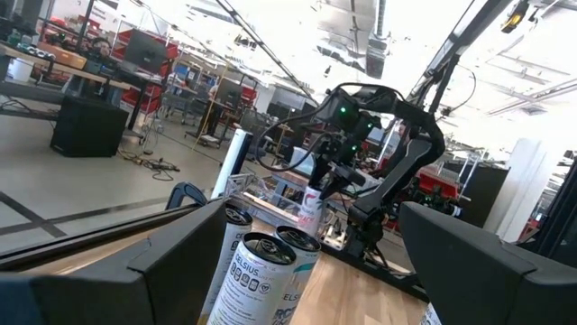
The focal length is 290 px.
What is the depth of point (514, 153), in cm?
360.8
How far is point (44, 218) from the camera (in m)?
2.015
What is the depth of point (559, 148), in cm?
339.7
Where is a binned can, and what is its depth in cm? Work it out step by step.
Location: (261, 269)
Opposite edges: (227, 274), (281, 296)
Span in the image = sqrt((281 - 227)^2 + (296 - 274)^2) = 58 px
Actual span ≈ 5.4 cm
Depth = focal length * actual span / span in the image = 290 * 5.4 / 58 = 27.0 cm
